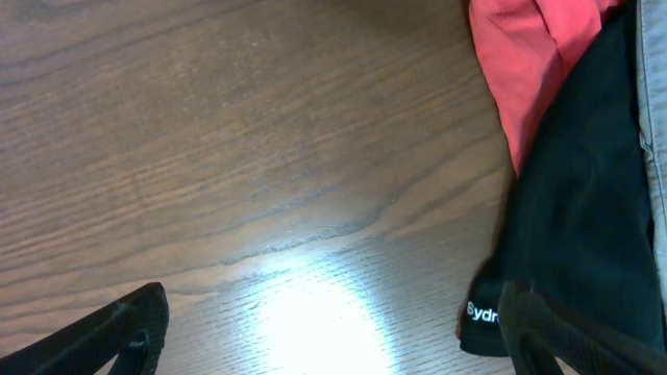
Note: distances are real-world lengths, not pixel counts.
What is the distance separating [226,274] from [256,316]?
4.1 centimetres

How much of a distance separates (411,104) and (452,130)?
36 millimetres

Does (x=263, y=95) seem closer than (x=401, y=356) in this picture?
Yes

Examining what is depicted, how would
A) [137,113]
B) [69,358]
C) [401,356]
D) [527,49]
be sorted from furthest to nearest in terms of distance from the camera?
[401,356] > [137,113] > [527,49] > [69,358]

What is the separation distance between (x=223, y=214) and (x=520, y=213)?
21.5cm

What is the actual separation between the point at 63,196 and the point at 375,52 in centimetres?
26.1

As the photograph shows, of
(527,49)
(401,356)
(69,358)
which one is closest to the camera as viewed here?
(69,358)

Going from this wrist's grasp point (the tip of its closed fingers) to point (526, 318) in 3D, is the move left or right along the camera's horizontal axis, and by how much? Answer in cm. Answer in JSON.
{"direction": "right", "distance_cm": 4.8}

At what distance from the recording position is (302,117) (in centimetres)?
24.5

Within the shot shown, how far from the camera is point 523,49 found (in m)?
0.222

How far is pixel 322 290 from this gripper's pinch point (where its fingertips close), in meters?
0.175

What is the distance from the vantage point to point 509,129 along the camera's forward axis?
0.235 metres

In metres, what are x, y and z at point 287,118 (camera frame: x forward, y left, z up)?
(0.245, 0.031, 0.049)

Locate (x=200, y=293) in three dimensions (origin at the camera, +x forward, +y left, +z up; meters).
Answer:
(0.267, 0.103, -0.085)

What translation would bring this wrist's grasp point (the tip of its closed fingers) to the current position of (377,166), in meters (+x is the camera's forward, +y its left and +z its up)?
(0.153, -0.035, 0.049)

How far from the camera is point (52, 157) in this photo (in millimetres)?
256

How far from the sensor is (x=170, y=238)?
0.262 meters

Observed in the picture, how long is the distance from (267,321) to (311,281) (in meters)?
0.049

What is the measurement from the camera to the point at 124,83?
245 millimetres

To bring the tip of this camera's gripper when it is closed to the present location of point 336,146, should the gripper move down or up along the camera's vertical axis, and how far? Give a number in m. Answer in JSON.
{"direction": "up", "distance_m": 0.064}

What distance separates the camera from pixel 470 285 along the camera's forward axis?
10.20 inches

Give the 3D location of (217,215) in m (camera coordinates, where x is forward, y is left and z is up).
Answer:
(0.257, 0.086, -0.022)

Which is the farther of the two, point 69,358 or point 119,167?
point 119,167

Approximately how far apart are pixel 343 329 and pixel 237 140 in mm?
169

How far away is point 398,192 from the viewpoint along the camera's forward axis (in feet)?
0.821

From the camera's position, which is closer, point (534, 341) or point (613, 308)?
point (534, 341)

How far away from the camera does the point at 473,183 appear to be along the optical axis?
248mm
